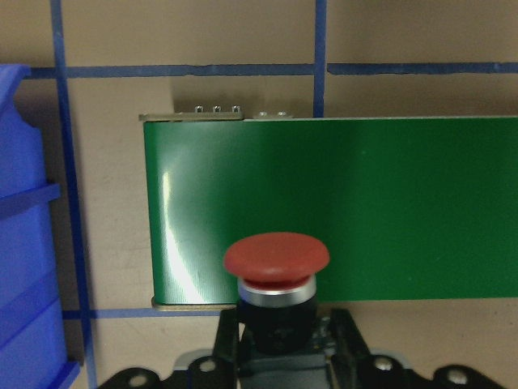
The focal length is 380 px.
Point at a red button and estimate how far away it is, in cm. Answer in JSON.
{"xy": [281, 259], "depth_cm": 14.1}
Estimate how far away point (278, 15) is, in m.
0.339
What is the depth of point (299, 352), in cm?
12.7
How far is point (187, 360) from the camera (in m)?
0.112
